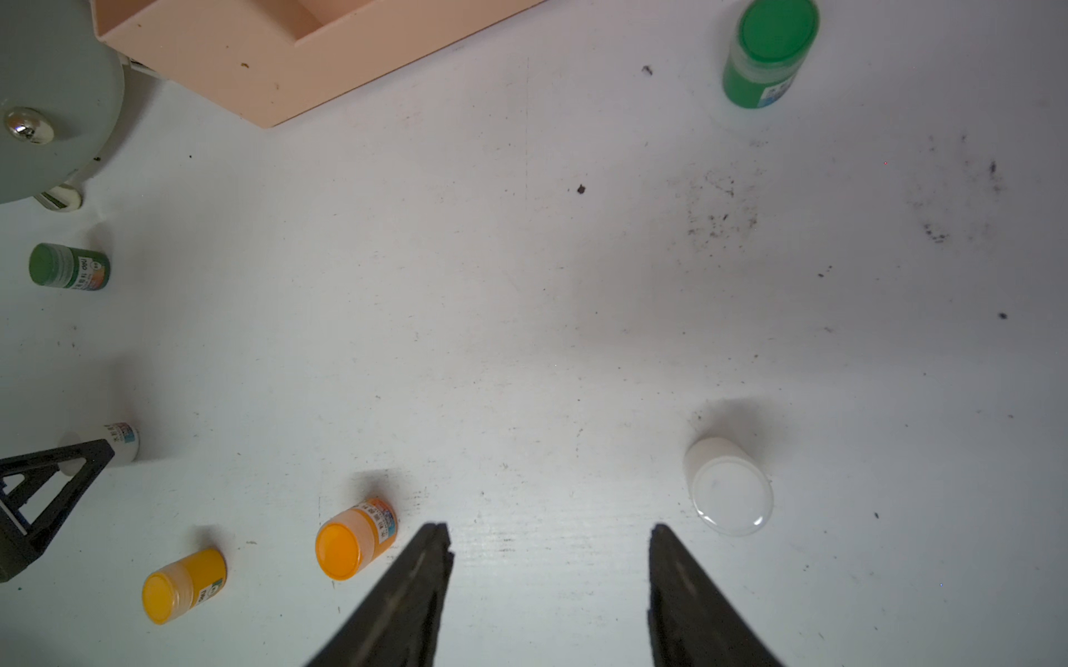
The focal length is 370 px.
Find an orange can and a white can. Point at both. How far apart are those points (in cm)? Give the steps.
Orange can: at (355, 537), depth ≈ 21.6 cm
White can: at (727, 491), depth ≈ 16.3 cm
Offset in the image plane ≈ 19.4 cm
Depth offset = 21.6 - 16.3 = 5.3 cm
Distance = √(offset in the image plane² + depth offset²) = √(19.4² + 5.3²) = 20.1 cm
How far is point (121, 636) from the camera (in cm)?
31.5
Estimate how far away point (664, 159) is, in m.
0.21
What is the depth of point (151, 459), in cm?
31.1
